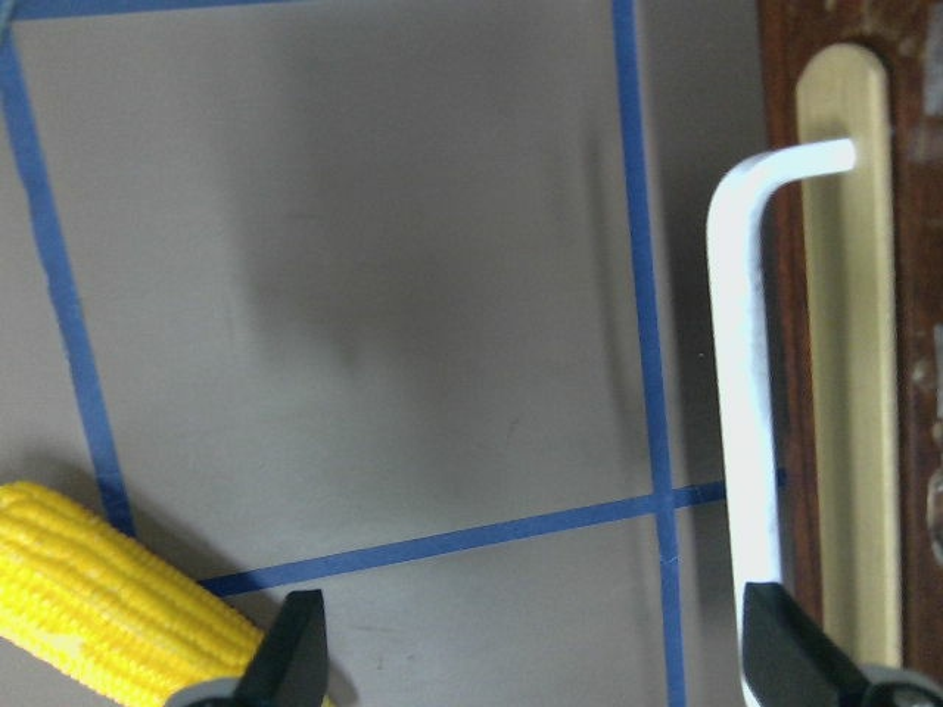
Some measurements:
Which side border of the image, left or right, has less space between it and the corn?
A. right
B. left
B
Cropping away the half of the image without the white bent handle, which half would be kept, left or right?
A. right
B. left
A
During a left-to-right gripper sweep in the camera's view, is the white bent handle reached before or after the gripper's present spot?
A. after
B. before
A
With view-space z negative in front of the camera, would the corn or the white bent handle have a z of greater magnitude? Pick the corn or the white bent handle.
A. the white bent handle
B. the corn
B
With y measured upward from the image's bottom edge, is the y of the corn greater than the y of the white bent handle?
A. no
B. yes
A
